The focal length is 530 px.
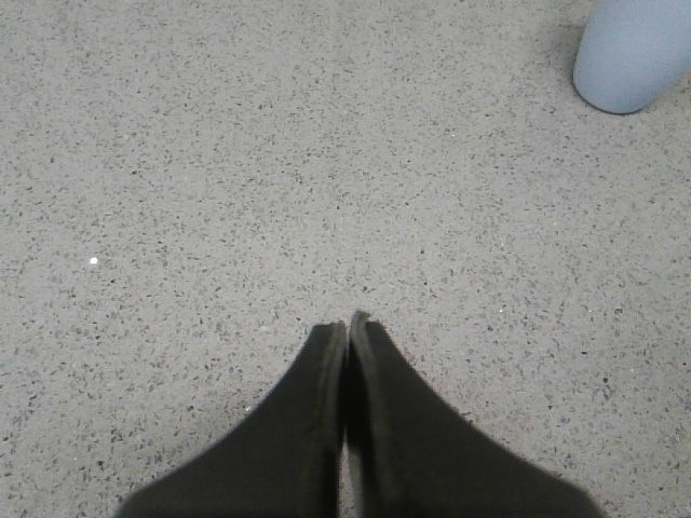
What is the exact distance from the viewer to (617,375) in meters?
0.27

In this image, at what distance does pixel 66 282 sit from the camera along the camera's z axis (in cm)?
27.4

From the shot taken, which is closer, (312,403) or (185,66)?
(312,403)

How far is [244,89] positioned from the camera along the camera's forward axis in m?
0.35

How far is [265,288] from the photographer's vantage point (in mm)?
280

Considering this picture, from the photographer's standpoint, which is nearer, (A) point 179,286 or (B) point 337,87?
(A) point 179,286

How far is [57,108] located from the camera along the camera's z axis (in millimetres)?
330

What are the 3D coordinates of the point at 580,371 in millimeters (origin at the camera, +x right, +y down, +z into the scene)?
(118, 68, 271)

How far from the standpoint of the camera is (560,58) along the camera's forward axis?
1.268ft

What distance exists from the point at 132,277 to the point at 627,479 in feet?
0.85

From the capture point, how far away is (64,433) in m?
0.24

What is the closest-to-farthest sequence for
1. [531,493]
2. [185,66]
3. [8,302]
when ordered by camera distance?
[531,493]
[8,302]
[185,66]

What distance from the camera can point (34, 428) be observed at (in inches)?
9.40

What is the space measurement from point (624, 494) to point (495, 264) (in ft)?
0.40

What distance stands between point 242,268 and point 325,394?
20.9 cm

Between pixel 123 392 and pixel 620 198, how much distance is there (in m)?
0.30

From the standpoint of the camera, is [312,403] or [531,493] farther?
[312,403]

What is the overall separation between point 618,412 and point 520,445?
5.3cm

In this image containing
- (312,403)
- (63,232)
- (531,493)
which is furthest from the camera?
(63,232)

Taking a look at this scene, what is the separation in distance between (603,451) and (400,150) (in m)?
0.20

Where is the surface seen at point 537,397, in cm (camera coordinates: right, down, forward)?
(9.3, 7.9, 26.2)

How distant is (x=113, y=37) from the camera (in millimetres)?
364

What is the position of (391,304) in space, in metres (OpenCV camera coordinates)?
(0.024, 0.036, 0.281)
